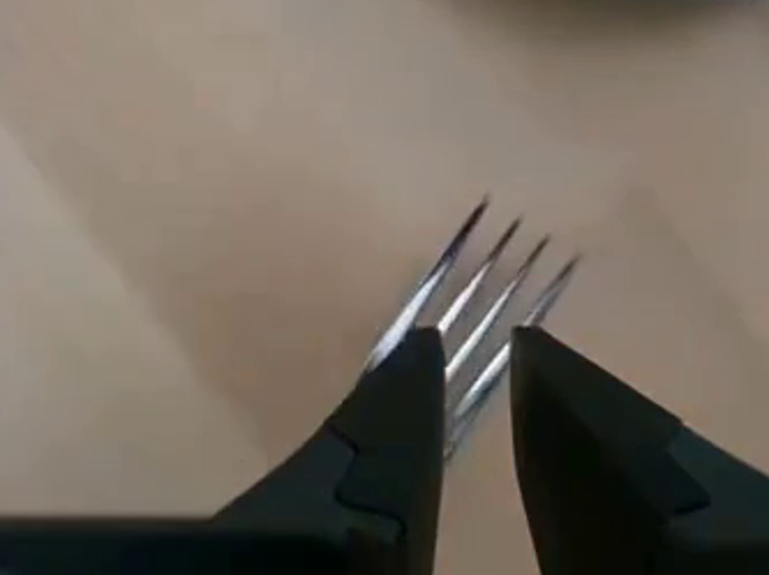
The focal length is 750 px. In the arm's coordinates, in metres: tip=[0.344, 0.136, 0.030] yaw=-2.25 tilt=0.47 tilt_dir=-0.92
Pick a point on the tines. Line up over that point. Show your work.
Tines: pixel (483, 275)
Going straight down, the gripper lands at: (438, 336)
Error right in the image ≈ 0.009 m
Error up in the image ≈ 0.013 m
Image right, in the arm's axes = (cos(yaw), sin(yaw)) = (cos(-2.25), sin(-2.25)) = (-0.628, -0.778)
Image up, in the arm's axes = (-sin(yaw), cos(yaw)) = (0.778, -0.628)
Move = error right × image right + error up × image up = 0.009 × (-0.628, -0.778) + 0.013 × (0.778, -0.628) = (0.004, -0.015) m
Target = tip + move = (0.344, 0.136) + (0.004, -0.015) = (0.348, 0.121) m
Length of the move = √(0.004² + (-0.015)²) = 0.016 m
Already lined up (within 0.02 m)? 0.016 < 0.02, so yes
